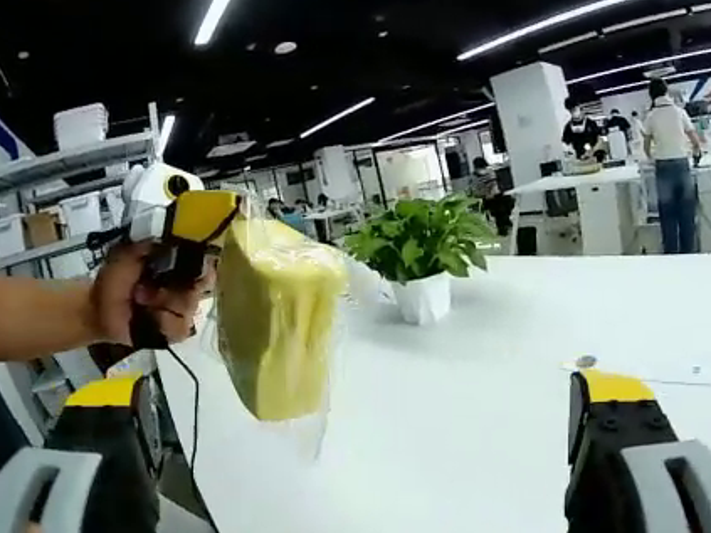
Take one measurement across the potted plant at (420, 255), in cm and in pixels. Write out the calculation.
Real span ~ 26.4 cm
Edges: (390, 280), (474, 212)
Span in pixels = sqrt((474 - 390)**2 + (280 - 212)**2) = 108 px
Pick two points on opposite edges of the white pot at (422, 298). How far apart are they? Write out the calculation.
Real span ~ 12.8 cm
Edges: (399, 305), (448, 295)
Span in pixels = sqrt((448 - 399)**2 + (305 - 295)**2) = 50 px
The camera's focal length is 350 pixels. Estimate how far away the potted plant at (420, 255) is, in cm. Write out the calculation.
Distance from the camera = focal length * real span / span in pixels = 350 * 26.4 / 108 = 85.6 cm
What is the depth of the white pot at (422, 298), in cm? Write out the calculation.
Distance from the camera = focal length * real span / span in pixels = 350 * 12.8 / 50 = 89.6 cm
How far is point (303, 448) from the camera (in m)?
0.482
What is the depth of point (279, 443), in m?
0.503
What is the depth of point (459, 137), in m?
5.572
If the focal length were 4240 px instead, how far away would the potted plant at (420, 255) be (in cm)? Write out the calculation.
Distance from the camera = focal length * real span / span in pixels = 4240 * 26.4 / 108 = 1036.4 cm
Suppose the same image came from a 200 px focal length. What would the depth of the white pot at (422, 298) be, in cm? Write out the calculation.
Distance from the camera = focal length * real span / span in pixels = 200 * 12.8 / 50 = 51.2 cm
